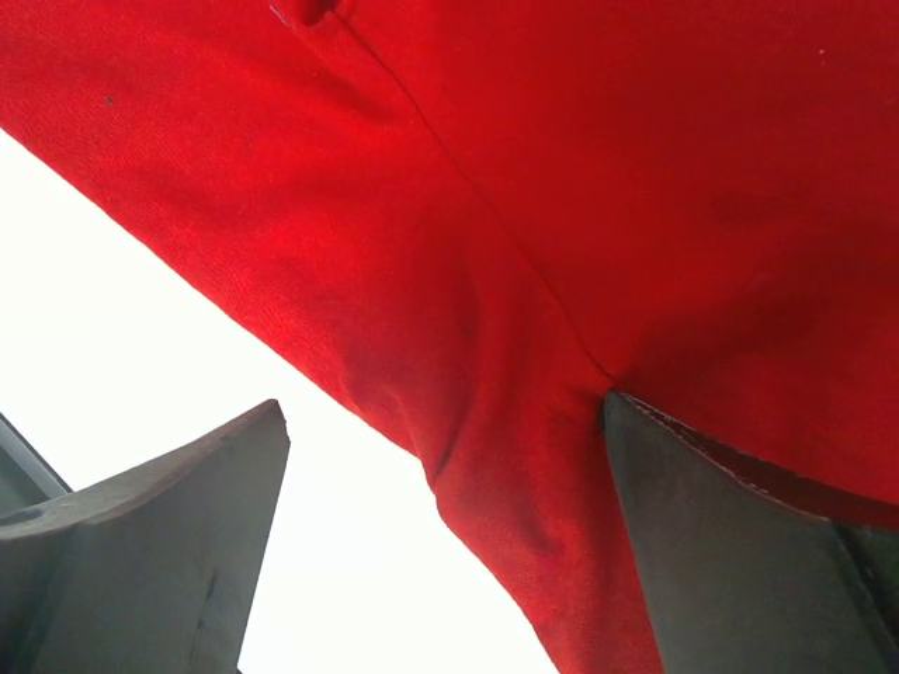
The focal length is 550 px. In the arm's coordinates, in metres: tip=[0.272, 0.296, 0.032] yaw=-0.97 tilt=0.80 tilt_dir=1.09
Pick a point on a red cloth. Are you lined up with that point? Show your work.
Red cloth: at (488, 214)
Spot straight below the gripper: (470, 393)
Error right in the picture ≈ 0.000 m
Error up in the picture ≈ 0.052 m
Picture right, in the arm's axes = (cos(yaw), sin(yaw)) = (cos(-0.97), sin(-0.97)) = (0.565, -0.825)
Picture up, in the arm's axes = (-sin(yaw), cos(yaw)) = (0.825, 0.565)
Move = error right × picture right + error up × picture up = 0.000 × (0.565, -0.825) + 0.052 × (0.825, 0.565) = (0.043, 0.029) m
New position = tip + move = (0.272, 0.296) + (0.043, 0.029) = (0.315, 0.325) m
Length of the move = √(0.043² + 0.029²) = 0.052 m
Lined up (within 0.02 m)? 0.052 ≥ 0.02, so no
